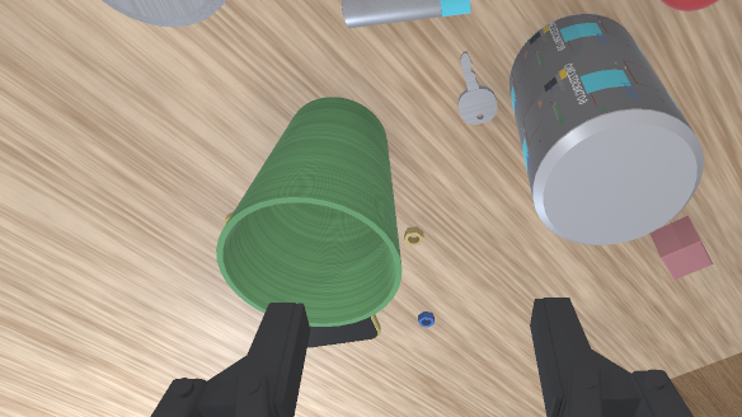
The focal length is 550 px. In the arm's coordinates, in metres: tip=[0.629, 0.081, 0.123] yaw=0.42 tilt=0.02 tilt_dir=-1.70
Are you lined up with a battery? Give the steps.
Battery: pixel (407, 1)
Where the gripper would land: (424, 16)
Error right in the image ≈ -0.008 m
Error up in the image ≈ 0.014 m
Image right, in the arm's axes = (cos(yaw), sin(yaw)) = (cos(0.42), sin(0.42)) = (0.913, 0.408)
Image up, in the arm's axes = (-sin(yaw), cos(yaw)) = (-0.408, 0.913)
Move = error right · image right + error up · image up = -0.008 · (0.913, 0.408) + 0.014 · (-0.408, 0.913) = (-0.013, 0.010) m
New position = tip + move = (0.629, 0.081) + (-0.013, 0.010) = (0.616, 0.091) m
Distance to move = √((-0.013)² + 0.010²) = 0.016 m
Lined up (within 0.02 m)? 0.016 < 0.02, so yes
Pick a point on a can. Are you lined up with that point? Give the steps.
Can: pixel (600, 134)
Where the gripper would land: (424, 16)
Error right in the image ≈ 0.071 m
Error up in the image ≈ -0.007 m
Image right, in the arm's axes = (cos(yaw), sin(yaw)) = (cos(0.42), sin(0.42)) = (0.913, 0.408)
Image up, in the arm's axes = (-sin(yaw), cos(yaw)) = (-0.408, 0.913)
Move = error right · image right + error up · image up = 0.071 · (0.913, 0.408) + (-0.007) · (-0.408, 0.913) = (0.068, 0.023) m
New position = tip + move = (0.629, 0.081) + (0.068, 0.023) = (0.697, 0.104) m
Distance to move = √(0.068² + 0.023²) = 0.072 m
Lined up (within 0.02 m)? 0.072 ≥ 0.02, so no
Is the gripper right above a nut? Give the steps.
Nut: pixel (411, 239)
Where the gripper would land: (424, 16)
Error right in the image ≈ -0.014 m
Error up in the image ≈ -0.161 m
Image right, in the arm's axes = (cos(yaw), sin(yaw)) = (cos(0.42), sin(0.42)) = (0.913, 0.408)
Image up, in the arm's axes = (-sin(yaw), cos(yaw)) = (-0.408, 0.913)
Move = error right · image right + error up · image up = -0.014 · (0.913, 0.408) + (-0.161) · (-0.408, 0.913) = (0.053, -0.153) m
New position = tip + move = (0.629, 0.081) + (0.053, -0.153) = (0.682, -0.072) m
Distance to move = √(0.053² + (-0.153)²) = 0.162 m
Lined up (within 0.02 m)? 0.162 ≥ 0.02, so no
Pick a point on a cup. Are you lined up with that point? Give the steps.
Cup: pixel (313, 237)
Where the gripper would land: (424, 16)
Error right in the image ≈ -0.071 m
Error up in the image ≈ -0.110 m
Image right, in the arm's axes = (cos(yaw), sin(yaw)) = (cos(0.42), sin(0.42)) = (0.913, 0.408)
Image up, in the arm's axes = (-sin(yaw), cos(yaw)) = (-0.408, 0.913)
Move = error right · image right + error up · image up = -0.071 · (0.913, 0.408) + (-0.110) · (-0.408, 0.913) = (-0.020, -0.129) m
New position = tip + move = (0.629, 0.081) + (-0.020, -0.129) = (0.609, -0.048) m
Distance to move = √((-0.020)² + (-0.129)²) = 0.131 m
Lined up (within 0.02 m)? 0.131 ≥ 0.02, so no
